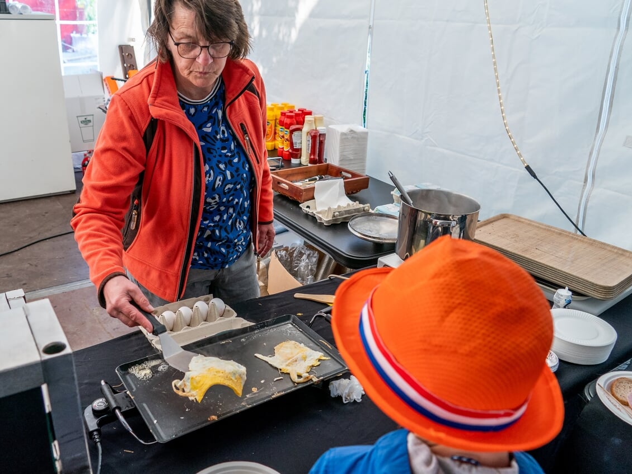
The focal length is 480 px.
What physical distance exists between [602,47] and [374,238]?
1.14 m

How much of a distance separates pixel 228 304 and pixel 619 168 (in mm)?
1610

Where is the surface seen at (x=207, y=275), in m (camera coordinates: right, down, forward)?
(-0.39, 0.14, 1.70)

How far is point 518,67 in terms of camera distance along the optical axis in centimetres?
218

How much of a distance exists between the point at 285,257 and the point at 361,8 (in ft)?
5.04

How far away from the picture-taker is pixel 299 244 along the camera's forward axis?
3.10m

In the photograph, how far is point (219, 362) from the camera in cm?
117

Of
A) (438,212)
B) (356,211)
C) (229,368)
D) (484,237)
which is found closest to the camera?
(229,368)

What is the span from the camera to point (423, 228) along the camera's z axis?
1.62m

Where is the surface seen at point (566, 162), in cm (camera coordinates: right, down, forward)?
(106, -32, 210)

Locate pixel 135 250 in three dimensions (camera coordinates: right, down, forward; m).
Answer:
(-0.62, 0.05, 1.59)

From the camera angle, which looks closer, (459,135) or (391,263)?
(391,263)

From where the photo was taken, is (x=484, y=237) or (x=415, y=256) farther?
(x=484, y=237)

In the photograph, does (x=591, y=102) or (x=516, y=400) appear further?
(x=591, y=102)

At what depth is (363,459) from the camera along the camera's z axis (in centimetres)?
73

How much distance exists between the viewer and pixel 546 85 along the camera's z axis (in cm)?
211

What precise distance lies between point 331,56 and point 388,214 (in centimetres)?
139

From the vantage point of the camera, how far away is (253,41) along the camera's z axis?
401cm

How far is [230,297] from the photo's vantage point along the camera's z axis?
180 cm

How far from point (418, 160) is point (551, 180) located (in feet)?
2.38

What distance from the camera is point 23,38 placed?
416 cm

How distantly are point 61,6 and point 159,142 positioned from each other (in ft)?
19.2

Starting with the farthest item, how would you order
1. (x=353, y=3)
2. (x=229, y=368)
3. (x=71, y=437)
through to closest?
1. (x=353, y=3)
2. (x=229, y=368)
3. (x=71, y=437)
